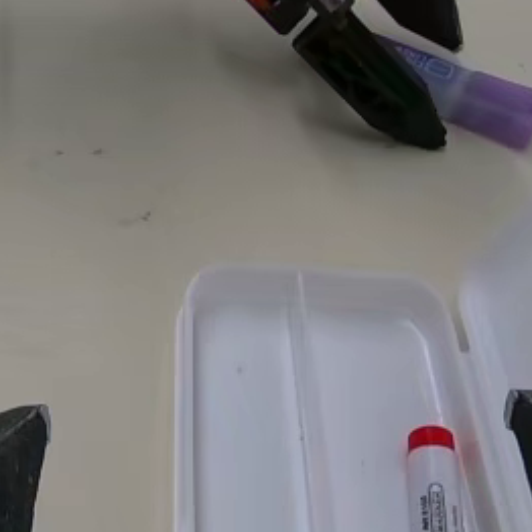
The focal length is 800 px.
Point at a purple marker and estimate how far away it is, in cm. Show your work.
Pixel: (496, 108)
Edges: (446, 118), (466, 69)
Size in pixels = √((466 - 446)² + (118 - 69)²) = 53 px
Real size ≈ 2.2 cm
Distance = focal length × real size / size in pixels = 800 × 2.2 / 53 = 33.2 cm
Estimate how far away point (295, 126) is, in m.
0.33
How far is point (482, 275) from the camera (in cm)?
25.7
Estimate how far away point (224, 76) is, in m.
0.34
